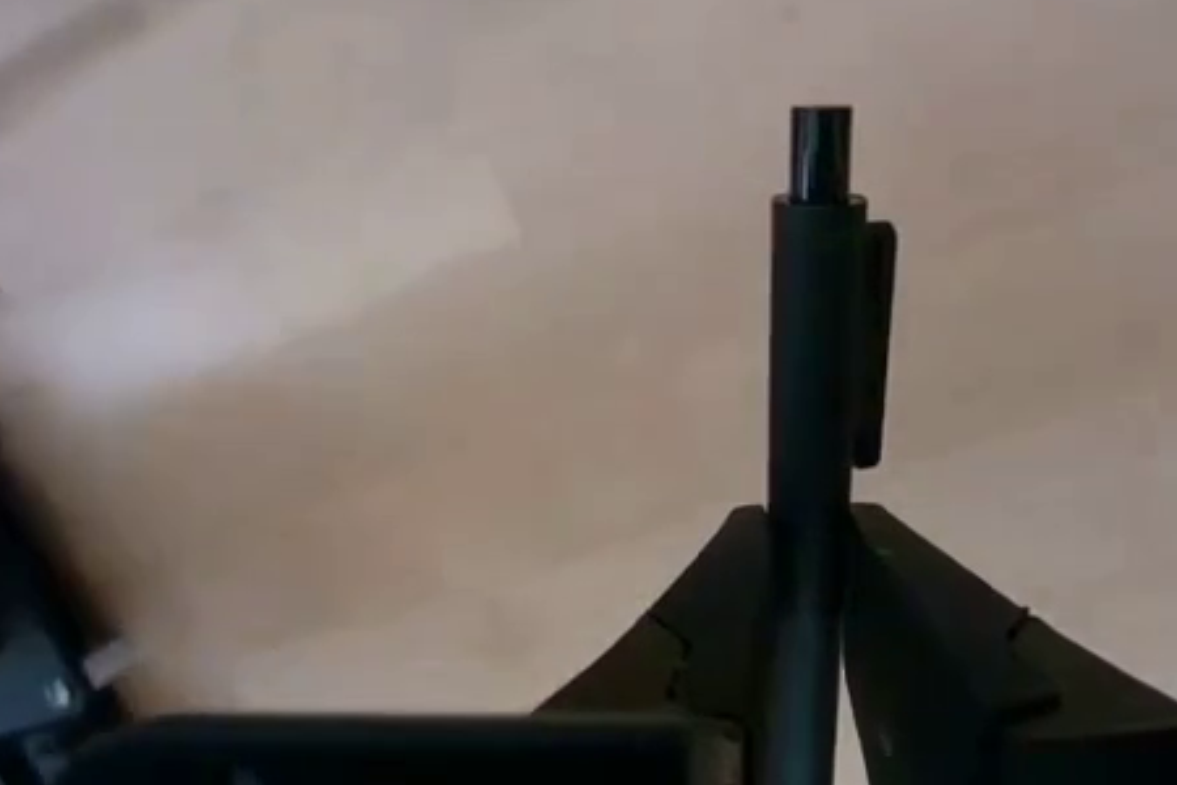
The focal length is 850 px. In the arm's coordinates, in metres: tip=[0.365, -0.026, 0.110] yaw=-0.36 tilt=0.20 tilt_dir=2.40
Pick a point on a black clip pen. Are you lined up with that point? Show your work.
Black clip pen: pixel (814, 333)
Spot straight below the gripper: (831, 348)
Offset right in the picture ≈ 0.005 m (measured parallel to the ground, though from here the point appears left of the landing spot)
Offset up in the picture ≈ 0.031 m
Picture right, in the arm's axes = (cos(yaw), sin(yaw)) = (cos(-0.36), sin(-0.36)) = (0.936, -0.352)
Picture up, in the arm's axes = (-sin(yaw), cos(yaw)) = (0.352, 0.936)
Move = offset right × picture right + offset up × picture up = 0.005 × (0.936, -0.352) + 0.031 × (0.352, 0.936) = (0.016, 0.027) m
Goal = tip + move = (0.365, -0.026) + (0.016, 0.027) = (0.381, 0.001) m
Distance to move = √(0.016² + 0.027²) = 0.031 m
Lined up (within 0.02 m)? 0.031 ≥ 0.02, so no
